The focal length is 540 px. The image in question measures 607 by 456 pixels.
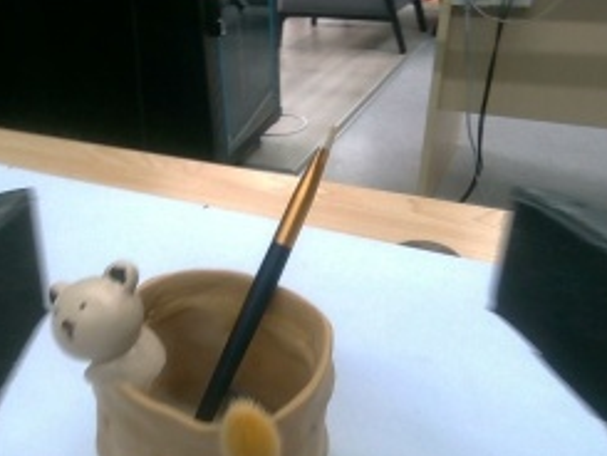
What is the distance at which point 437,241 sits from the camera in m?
0.383

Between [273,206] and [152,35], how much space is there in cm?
105.8

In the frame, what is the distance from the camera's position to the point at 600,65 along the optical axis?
130.3 centimetres

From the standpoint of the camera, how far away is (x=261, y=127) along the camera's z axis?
6.769ft

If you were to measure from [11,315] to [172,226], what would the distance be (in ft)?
0.965

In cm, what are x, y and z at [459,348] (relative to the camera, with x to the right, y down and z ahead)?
(7.5, 5.9, 27.4)

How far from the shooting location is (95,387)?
15.7 cm

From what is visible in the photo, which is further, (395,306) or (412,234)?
(412,234)

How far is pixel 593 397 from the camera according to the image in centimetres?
8.4

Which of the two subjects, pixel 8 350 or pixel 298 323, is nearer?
pixel 8 350

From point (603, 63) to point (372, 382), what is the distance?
1297 millimetres

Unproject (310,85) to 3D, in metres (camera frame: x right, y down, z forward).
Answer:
(0.030, -0.716, 2.735)

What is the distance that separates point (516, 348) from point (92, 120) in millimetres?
1382

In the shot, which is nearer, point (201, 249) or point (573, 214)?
point (573, 214)

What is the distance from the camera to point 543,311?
92 millimetres

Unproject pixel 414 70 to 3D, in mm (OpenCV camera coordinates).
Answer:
(565, -813, 2882)

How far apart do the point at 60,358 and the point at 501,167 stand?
6.303 feet

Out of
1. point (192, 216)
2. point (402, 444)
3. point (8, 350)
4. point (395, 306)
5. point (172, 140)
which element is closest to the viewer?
point (8, 350)

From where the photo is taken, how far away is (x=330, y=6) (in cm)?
312.0

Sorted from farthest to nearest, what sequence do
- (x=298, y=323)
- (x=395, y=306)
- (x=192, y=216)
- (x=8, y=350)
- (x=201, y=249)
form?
(x=192, y=216) > (x=201, y=249) > (x=395, y=306) > (x=298, y=323) > (x=8, y=350)

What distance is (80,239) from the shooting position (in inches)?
13.90

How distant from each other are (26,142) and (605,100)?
1.283 m

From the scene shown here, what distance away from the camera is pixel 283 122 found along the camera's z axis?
2.314 metres
